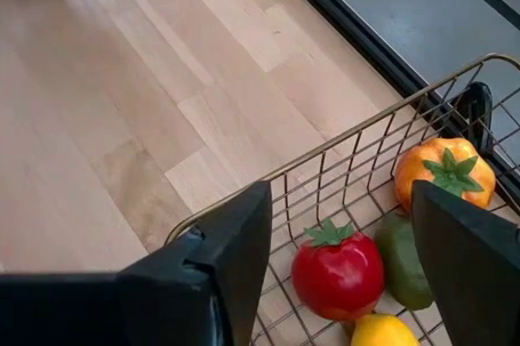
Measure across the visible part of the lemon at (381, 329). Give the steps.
Physical size ≈ 4.4 cm
Edge pixels: (353, 329), (410, 329)
Size in the image = 410 - 353 = 57 px
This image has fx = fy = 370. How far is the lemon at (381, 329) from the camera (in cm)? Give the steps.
Distance from the camera = focal length * physical size / size in the image = 370 * 4.4 / 57 = 28.6 cm
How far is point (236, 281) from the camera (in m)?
0.073
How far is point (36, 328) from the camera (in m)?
0.037
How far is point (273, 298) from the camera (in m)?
0.315
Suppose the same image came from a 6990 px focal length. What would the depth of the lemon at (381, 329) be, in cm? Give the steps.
Distance from the camera = focal length * physical size / size in the image = 6990 * 4.4 / 57 = 539.6 cm
